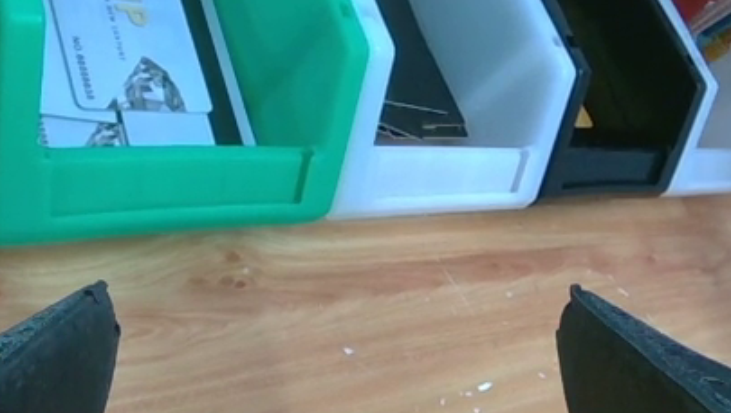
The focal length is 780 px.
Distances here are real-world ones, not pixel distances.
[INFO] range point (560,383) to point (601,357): 25 cm
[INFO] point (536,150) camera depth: 36 cm
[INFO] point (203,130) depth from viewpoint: 29 cm
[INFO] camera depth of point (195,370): 26 cm
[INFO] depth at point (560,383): 37 cm
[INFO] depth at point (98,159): 23 cm
